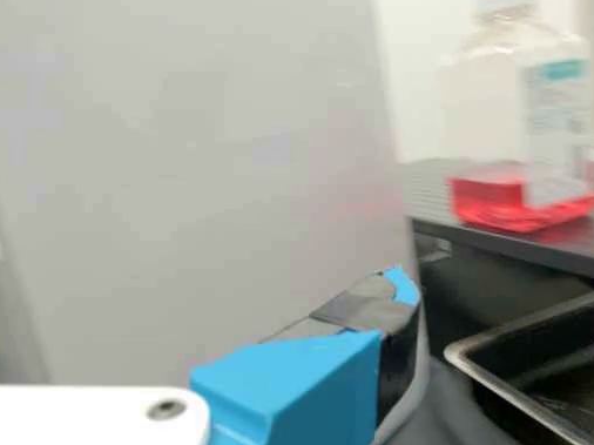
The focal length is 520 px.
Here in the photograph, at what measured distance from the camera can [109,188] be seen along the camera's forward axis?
0.25 m

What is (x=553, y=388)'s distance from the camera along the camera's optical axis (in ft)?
1.32

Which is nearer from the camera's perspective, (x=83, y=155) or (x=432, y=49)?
(x=83, y=155)

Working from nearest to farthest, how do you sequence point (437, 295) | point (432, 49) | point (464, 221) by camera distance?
point (464, 221), point (437, 295), point (432, 49)

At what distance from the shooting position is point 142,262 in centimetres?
26.0

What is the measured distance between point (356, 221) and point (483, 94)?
111mm

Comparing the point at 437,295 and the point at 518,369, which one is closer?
the point at 518,369

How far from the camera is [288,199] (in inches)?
12.12

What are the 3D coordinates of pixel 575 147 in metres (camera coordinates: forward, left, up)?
(0.316, -0.171, 0.046)

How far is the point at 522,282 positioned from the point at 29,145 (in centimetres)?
54.9

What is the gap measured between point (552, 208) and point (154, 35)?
9.69 inches

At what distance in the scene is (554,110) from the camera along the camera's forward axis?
0.31m

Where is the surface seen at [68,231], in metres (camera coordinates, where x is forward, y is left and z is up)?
(0.242, 0.101, -0.004)

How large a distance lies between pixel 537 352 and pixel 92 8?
0.39 metres

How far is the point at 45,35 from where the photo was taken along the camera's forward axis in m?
0.23

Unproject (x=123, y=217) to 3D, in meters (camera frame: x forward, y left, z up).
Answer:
(0.254, 0.082, 0.002)

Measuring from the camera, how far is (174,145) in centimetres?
26.6

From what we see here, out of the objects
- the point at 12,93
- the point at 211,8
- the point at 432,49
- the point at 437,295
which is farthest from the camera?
the point at 432,49

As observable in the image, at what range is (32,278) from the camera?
239 millimetres

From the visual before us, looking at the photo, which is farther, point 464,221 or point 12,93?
point 464,221

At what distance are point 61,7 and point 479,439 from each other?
32.4 cm

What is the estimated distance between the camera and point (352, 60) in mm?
334

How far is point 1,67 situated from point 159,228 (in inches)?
3.66
